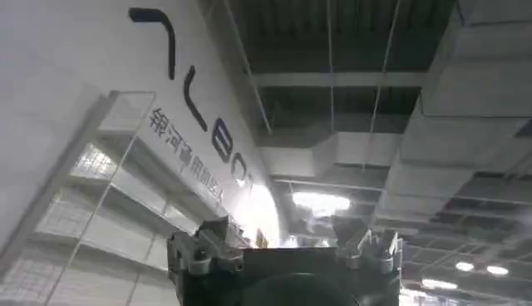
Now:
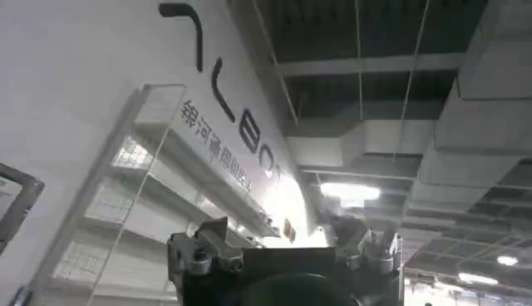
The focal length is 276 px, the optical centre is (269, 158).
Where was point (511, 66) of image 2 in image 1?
[466, 87]
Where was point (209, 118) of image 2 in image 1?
[180, 127]
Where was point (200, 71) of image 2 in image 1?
[172, 79]
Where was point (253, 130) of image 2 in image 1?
[226, 139]
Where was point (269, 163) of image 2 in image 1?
[242, 173]
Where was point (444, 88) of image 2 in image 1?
[409, 104]
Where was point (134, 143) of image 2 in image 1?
[96, 151]
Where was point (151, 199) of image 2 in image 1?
[113, 211]
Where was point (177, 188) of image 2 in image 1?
[143, 199]
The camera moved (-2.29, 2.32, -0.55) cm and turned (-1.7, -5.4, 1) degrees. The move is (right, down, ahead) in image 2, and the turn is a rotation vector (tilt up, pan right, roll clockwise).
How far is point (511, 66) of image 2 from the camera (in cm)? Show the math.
In image 1: (466, 87)
Lens distortion: small
With the camera's turn undone = (466, 87) rotated by (1.7, 5.4, -1) degrees = (509, 68)
Shift in x = 509 - 511 = -2 px, too small to triangulate
Estimated depth ≈ 240.3 cm
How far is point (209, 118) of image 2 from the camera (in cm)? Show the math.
In image 1: (180, 127)
Lens distortion: small
With the camera's turn undone = (180, 127) rotated by (1.7, 5.4, -1) degrees = (207, 121)
Shift in y = 121 - 118 = 3 px, too small to triangulate
Estimated depth ≈ 266.0 cm
